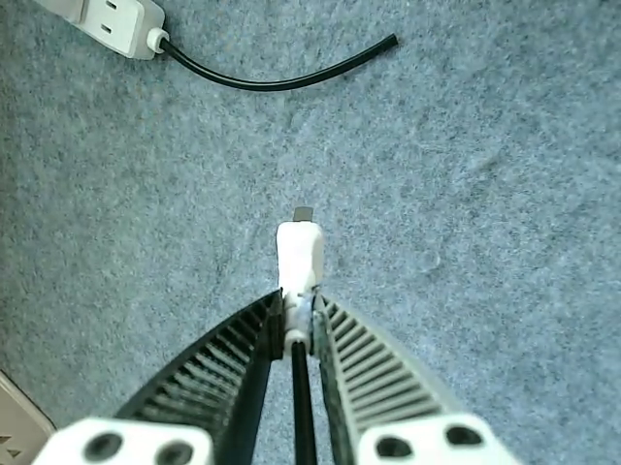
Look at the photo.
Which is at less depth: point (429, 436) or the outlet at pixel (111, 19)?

point (429, 436)

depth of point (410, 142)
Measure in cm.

19.7 centimeters

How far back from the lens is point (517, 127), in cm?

17.9 centimeters

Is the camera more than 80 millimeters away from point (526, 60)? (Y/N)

Y

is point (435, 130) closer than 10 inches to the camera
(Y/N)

Y

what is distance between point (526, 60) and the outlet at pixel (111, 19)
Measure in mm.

191 millimeters

